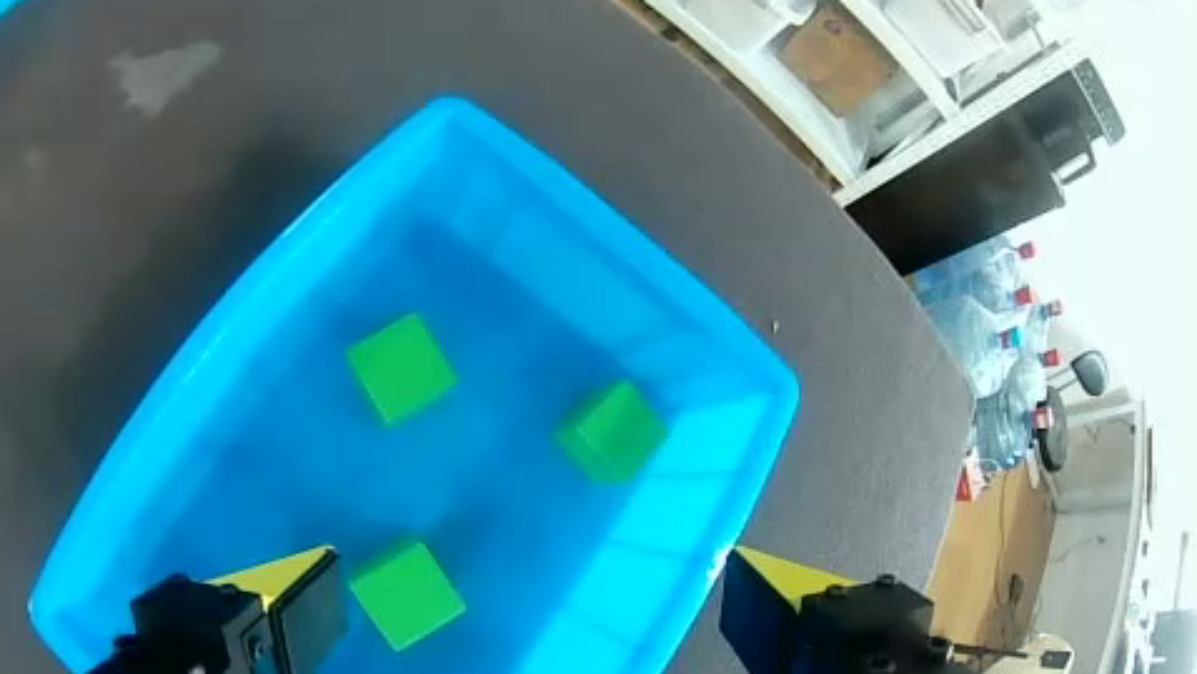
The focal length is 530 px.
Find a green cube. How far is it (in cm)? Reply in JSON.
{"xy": [399, 364], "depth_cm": 17.3}
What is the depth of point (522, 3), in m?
0.271
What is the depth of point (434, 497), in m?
0.197
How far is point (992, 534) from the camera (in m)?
1.470
